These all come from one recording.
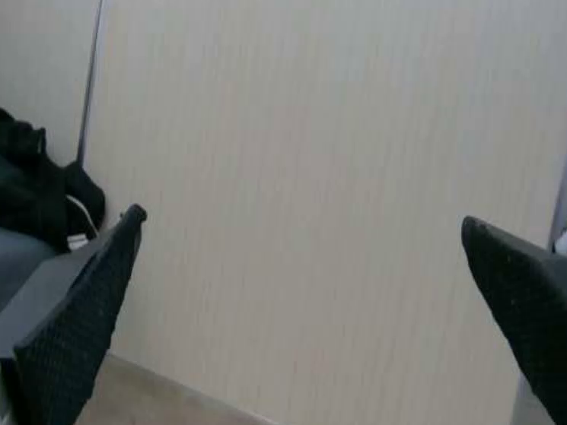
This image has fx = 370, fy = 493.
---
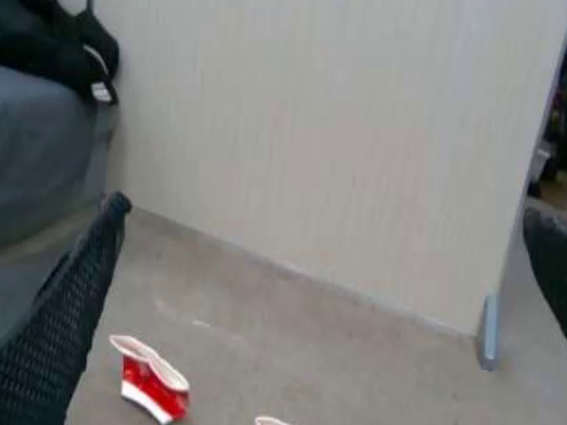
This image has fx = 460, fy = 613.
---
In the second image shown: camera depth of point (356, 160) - 131 cm
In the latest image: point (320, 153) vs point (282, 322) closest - Point (282, 322)
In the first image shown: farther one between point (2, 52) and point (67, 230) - Point (2, 52)
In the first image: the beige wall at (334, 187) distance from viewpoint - 100 cm
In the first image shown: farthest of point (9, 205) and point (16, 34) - Point (16, 34)
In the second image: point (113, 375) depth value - 82 cm
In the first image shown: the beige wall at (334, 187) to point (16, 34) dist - 102 cm
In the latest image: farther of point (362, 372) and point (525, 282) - Point (525, 282)
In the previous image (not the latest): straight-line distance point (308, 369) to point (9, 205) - 81 cm
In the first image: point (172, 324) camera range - 108 cm
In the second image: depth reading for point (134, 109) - 140 cm
